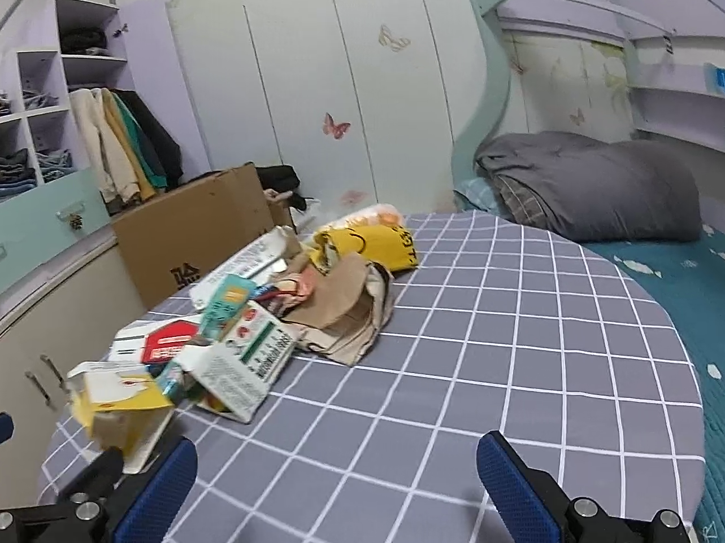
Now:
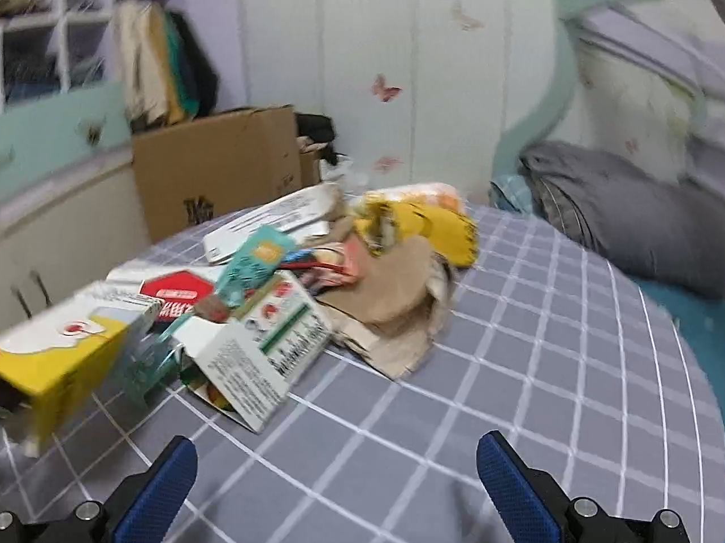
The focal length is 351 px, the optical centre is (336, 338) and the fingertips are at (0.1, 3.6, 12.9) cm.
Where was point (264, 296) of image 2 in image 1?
[237, 321]
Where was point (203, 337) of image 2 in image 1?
[196, 356]
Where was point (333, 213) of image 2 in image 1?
[288, 251]
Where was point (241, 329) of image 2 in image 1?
[223, 348]
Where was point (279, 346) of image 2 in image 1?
[255, 357]
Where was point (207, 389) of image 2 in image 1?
[207, 400]
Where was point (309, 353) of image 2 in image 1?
[280, 359]
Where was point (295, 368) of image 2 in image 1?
[270, 372]
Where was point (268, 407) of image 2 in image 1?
[253, 403]
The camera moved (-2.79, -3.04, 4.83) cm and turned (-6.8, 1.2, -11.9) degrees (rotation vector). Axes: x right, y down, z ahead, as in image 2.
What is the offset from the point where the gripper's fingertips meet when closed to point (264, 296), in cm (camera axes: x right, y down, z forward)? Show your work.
Same point in image 1: (237, 321)
Lens distortion: small
With the camera's turn undone = (237, 321) rotated by (6.8, -1.2, 11.9) degrees = (238, 257)
Parallax in y = 257 - 296 = -39 px
Pixels from centre = 257 - 338 = -81 px
Depth = (focal length * move down - pixels from centre * move ahead) / parallax = (351 * (-3.04) - (-81) * 4.83) / (-39) = (-1067.04 - (-391.23)) / (-39) = -675.81 / (-39) = 17.3 cm
Right of the camera = (x - centre x) * depth / focal length = (264 - 336) * 17.3 / 351 = -3.5 cm
Down from the camera = (y - centre y) * depth / focal length = (296 - 338) * 17.3 / 351 = -2.1 cm
Offset = (right, down, depth) - fingertips = (-3.5, -2.1, 17.3) - (0.1, 3.6, 12.9) = (-3.6, -5.7, 4.4) cm
Is that point where the fingertips would close? no
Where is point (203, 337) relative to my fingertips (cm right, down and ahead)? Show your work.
Same point in image 1: (196, 356)
Lens distortion: small
With the camera's turn undone = (196, 356) rotated by (6.8, -1.2, 11.9) degrees = (190, 284)
Parallax in y = 284 - 337 = -53 px
Pixels from centre = 284 - 338 = -54 px
Depth = (focal length * move down - pixels from centre * move ahead) / parallax = (351 * (-3.04) - (-54) * 4.83) / (-53) = (-1067.04 - (-260.82)) / (-53) = -806.22 / (-53) = 15.2 cm
Right of the camera: about -6.1 cm
Down from the camera: about 0.0 cm
Offset = (right, down, depth) - fingertips = (-6.1, 0.0, 15.2) - (0.1, 3.6, 12.9) = (-6.2, -3.6, 2.3) cm
Is that point where the fingertips would close? no
